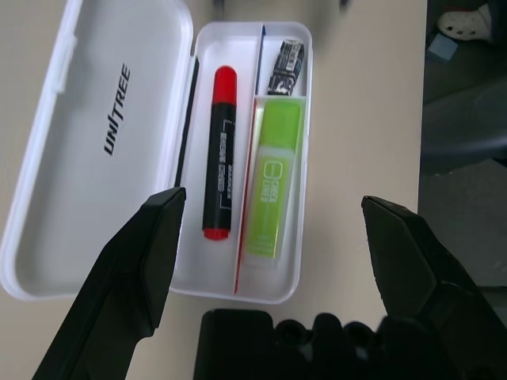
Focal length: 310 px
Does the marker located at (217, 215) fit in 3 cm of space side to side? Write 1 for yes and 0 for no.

1

